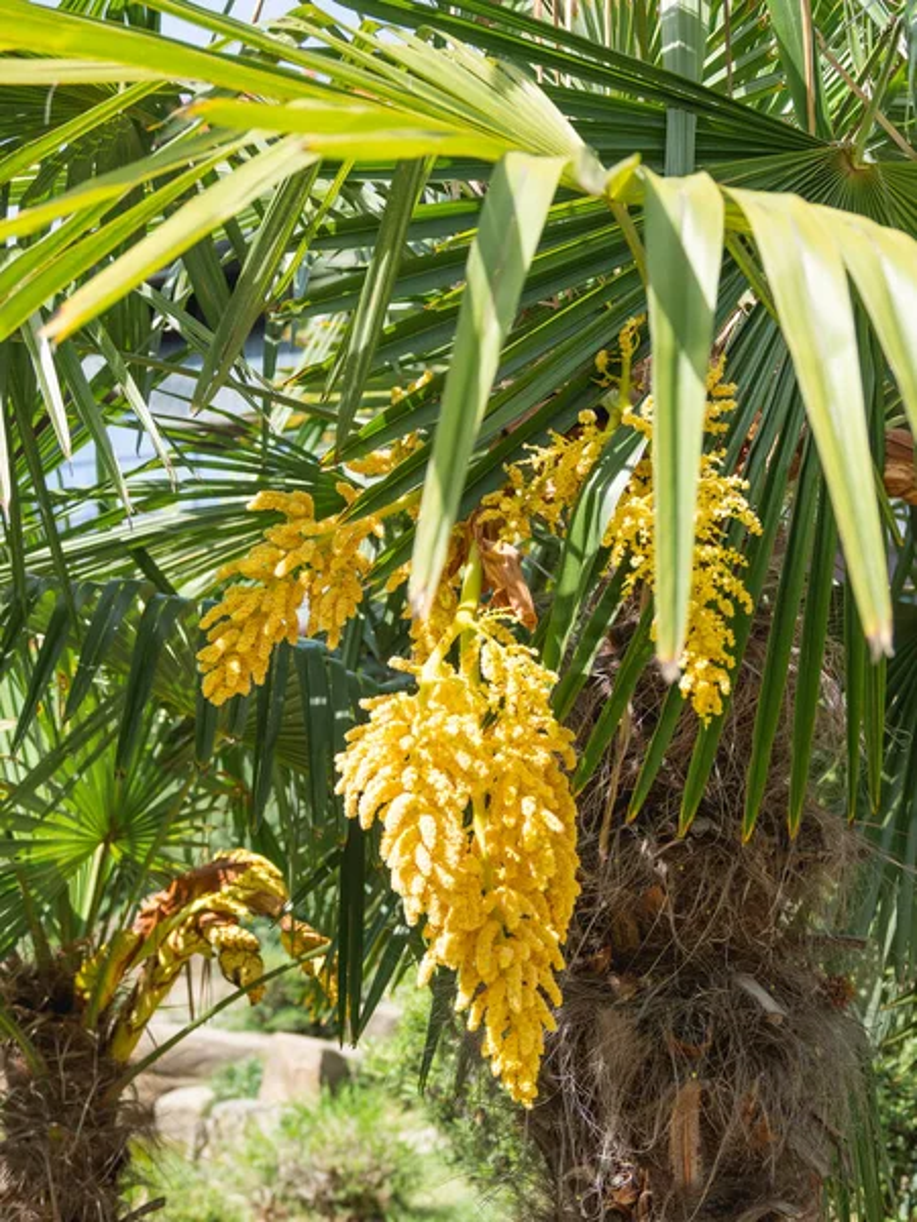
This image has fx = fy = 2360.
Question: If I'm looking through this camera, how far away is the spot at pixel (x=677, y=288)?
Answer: about 1.67m

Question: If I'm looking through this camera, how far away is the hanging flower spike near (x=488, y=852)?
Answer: about 1.86m

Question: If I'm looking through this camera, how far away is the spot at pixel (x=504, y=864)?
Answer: about 1.86m

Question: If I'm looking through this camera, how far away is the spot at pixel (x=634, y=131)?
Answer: about 2.10m

